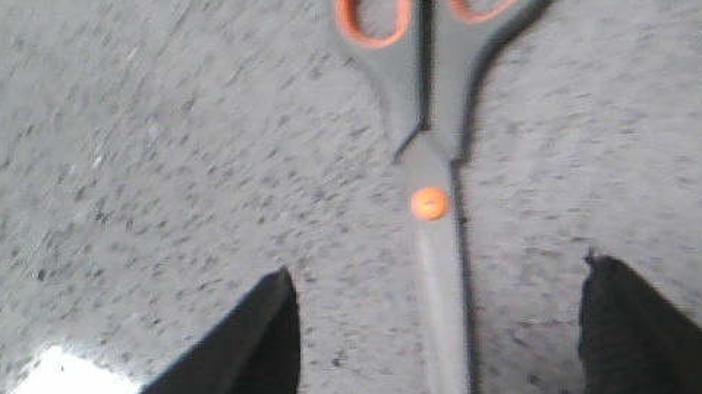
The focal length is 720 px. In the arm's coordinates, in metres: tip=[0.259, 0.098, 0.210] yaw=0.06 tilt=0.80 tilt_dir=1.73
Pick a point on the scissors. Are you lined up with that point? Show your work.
Scissors: pixel (425, 66)
Where the gripper would land if lowered straight down: (483, 379)
Error right in the picture ≈ -0.013 m
Error up in the picture ≈ 0.097 m
Picture right, in the arm's axes = (cos(yaw), sin(yaw)) = (cos(0.06), sin(0.06)) = (0.998, 0.060)
Picture up, in the arm's axes = (-sin(yaw), cos(yaw)) = (-0.060, 0.998)
Move = error right × picture right + error up × picture up = -0.013 × (0.998, 0.060) + 0.097 × (-0.060, 0.998) = (-0.019, 0.096) m
Target = tip + move = (0.259, 0.098) + (-0.019, 0.096) = (0.240, 0.194) m
Distance to move = √((-0.019)² + 0.096²) = 0.098 m
Lined up (within 0.02 m)? 0.098 ≥ 0.02, so no
